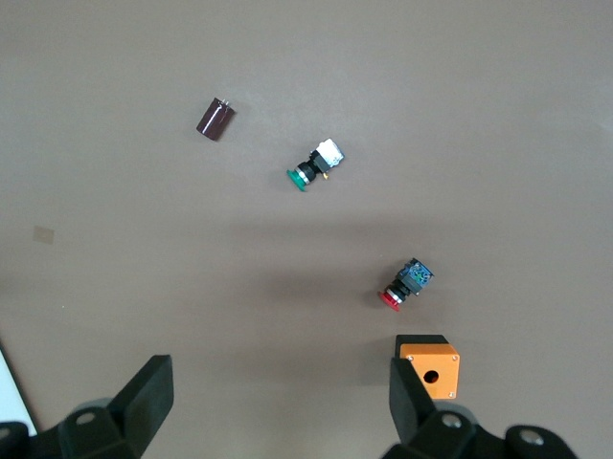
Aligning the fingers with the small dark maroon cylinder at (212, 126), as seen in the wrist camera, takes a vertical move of 6.3 inches up.
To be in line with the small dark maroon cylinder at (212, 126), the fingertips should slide 4.6 inches left.
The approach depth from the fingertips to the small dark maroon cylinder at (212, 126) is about 14.1 inches.
